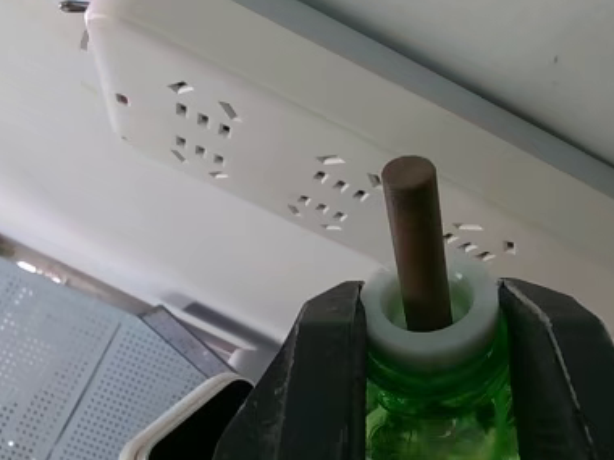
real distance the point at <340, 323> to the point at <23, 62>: 0.26 metres.
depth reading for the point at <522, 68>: 0.14 metres.
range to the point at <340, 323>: 0.08 metres.
